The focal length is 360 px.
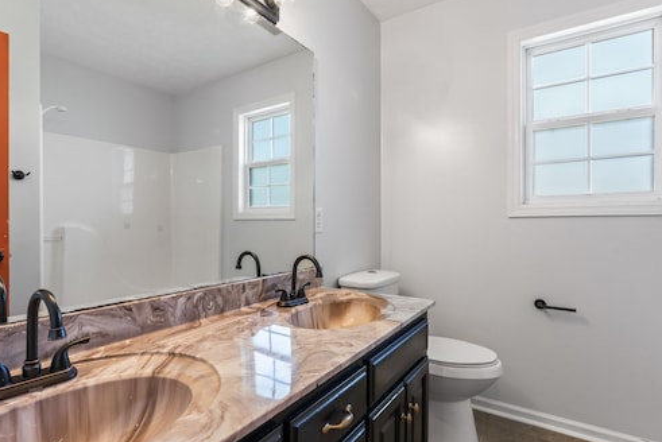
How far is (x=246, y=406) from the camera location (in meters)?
0.65

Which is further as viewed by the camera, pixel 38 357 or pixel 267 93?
pixel 267 93

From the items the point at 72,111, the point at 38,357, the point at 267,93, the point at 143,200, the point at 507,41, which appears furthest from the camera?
the point at 507,41

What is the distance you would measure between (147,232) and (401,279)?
1835mm

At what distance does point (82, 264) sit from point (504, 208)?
7.10 feet

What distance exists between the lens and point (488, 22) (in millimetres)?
2264

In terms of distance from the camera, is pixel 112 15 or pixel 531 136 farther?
pixel 531 136

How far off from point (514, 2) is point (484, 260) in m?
1.55

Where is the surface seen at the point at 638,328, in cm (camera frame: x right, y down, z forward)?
(156, 55, 193)

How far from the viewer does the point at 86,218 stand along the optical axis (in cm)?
95

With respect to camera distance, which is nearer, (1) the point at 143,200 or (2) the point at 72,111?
(2) the point at 72,111

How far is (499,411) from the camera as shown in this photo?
7.31 ft

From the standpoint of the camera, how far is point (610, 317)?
199 centimetres

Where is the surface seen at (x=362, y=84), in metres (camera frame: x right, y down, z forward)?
(0.19, -0.89, 2.36)

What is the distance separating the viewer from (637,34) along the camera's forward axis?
201 cm

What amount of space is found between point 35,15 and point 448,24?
227 cm

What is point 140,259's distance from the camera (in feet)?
3.60

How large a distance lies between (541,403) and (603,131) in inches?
62.0

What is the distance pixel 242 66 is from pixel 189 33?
0.86ft

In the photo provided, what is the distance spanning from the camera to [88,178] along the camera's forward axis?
37.5 inches

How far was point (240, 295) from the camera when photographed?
1.43m

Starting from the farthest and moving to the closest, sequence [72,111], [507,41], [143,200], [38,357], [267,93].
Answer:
[507,41], [267,93], [143,200], [72,111], [38,357]

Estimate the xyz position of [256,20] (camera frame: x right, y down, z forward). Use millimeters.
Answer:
(-329, -872, 1541)
